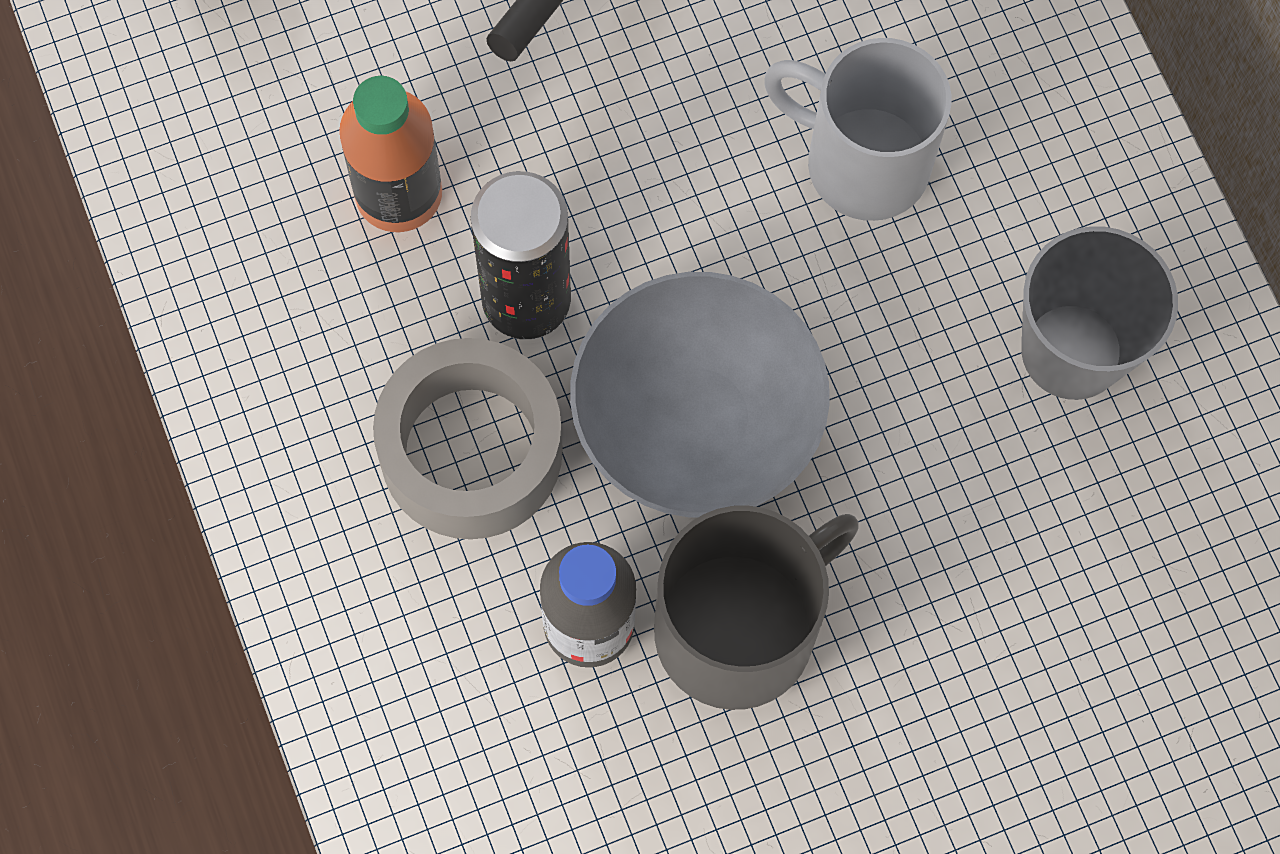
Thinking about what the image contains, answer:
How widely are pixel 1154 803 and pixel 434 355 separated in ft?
1.567

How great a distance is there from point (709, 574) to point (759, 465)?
0.230 ft

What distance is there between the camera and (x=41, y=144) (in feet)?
7.328

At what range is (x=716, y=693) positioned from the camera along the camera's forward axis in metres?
1.374

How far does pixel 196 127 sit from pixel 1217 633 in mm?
676

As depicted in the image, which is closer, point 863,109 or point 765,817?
point 765,817

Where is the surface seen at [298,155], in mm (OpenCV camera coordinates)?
(-207, -164, 1509)

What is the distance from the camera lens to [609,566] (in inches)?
51.74

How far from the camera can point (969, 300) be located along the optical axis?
1.487m

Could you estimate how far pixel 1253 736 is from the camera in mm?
1409

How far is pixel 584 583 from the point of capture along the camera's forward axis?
131.1cm

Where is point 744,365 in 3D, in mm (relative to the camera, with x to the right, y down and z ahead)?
(61, -36, 1465)

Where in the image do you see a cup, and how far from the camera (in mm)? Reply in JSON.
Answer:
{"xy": [1094, 310], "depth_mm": 1480}

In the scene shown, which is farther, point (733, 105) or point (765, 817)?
point (733, 105)

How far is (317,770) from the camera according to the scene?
4.579 ft

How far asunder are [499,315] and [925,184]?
0.269 meters

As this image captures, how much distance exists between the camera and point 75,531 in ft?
6.972

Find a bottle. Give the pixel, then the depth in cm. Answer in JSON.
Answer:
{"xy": [391, 156], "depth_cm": 140.2}
